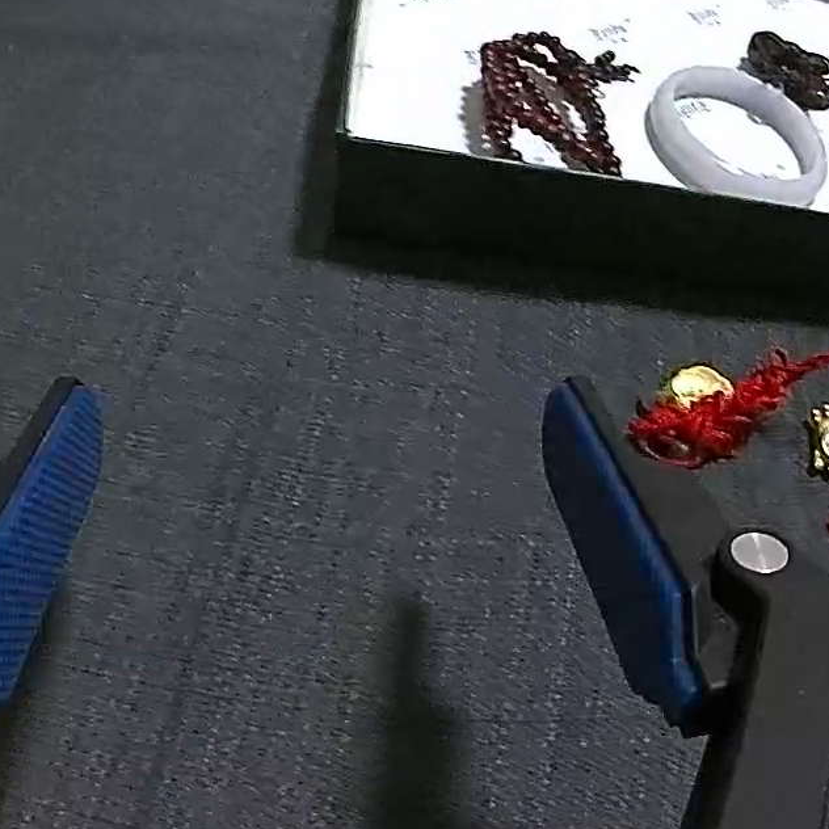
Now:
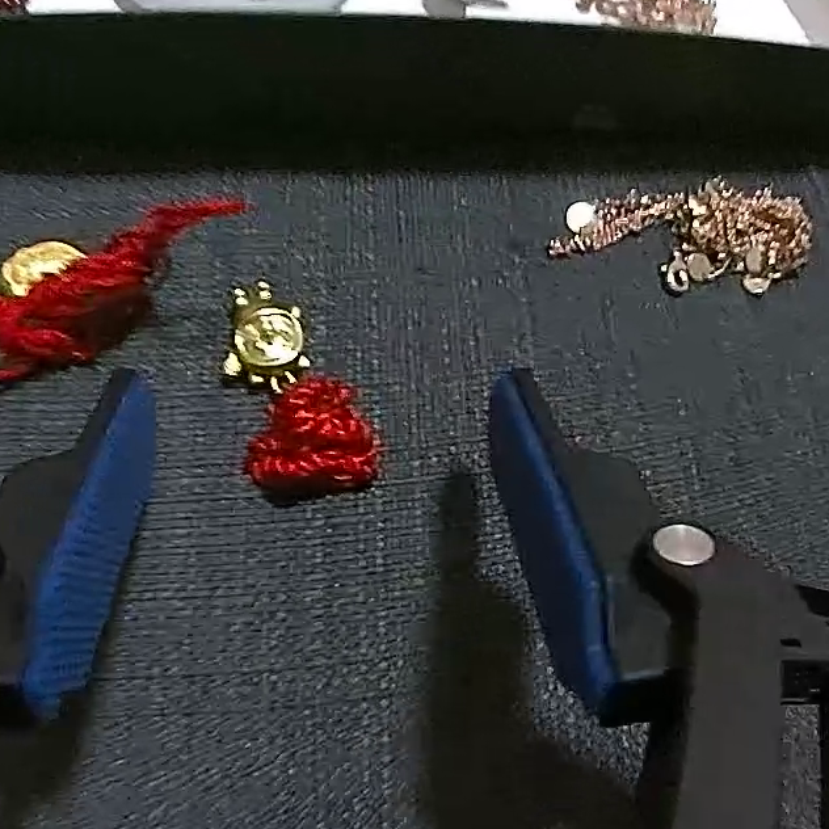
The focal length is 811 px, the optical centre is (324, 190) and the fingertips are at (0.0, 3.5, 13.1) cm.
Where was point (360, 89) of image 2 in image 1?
out of view
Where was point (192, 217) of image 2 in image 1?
[823, 361]
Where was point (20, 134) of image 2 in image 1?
[608, 268]
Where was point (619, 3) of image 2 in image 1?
out of view
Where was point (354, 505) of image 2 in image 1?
out of view
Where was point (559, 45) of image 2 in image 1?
out of view
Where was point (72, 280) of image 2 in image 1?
[739, 398]
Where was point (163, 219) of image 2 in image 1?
[806, 361]
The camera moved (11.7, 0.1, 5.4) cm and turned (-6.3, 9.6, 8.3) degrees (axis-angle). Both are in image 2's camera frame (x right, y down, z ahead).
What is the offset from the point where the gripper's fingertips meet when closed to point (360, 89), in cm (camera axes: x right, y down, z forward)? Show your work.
Match in image 1: out of view, so can't triangulate
Estimated depth ≈ 16.6 cm
Right of the camera = (x − centre x) × depth ÷ focal length = (360 − 324) × 16.6 ÷ 811 = 0.7 cm
Down from the camera = (y − centre y) × depth ÷ focal length = (89 − 190) × 16.6 ÷ 811 = -2.1 cm
Offset = (right, down, depth) − fingertips = (0.7, -2.1, 16.6) − (0.0, 3.5, 13.1) = (0.7, -5.6, 3.5) cm
Between the fingers? no
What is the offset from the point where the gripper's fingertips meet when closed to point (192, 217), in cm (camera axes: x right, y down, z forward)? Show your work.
Match in image 1: (823, 361)
Lens distortion: too large to triangulate
Estimated depth ≈ 13.3 cm
Right of the camera = (x − centre x) × depth ÷ focal length = (192 − 324) × 13.3 ÷ 811 = -2.2 cm
Down from the camera = (y − centre y) × depth ÷ focal length = (217 − 190) × 13.3 ÷ 811 = 0.4 cm
Offset = (right, down, depth) − fingertips = (-2.2, 0.4, 13.3) − (0.0, 3.5, 13.1) = (-2.2, -3.1, 0.2) cm
Between the fingers? no
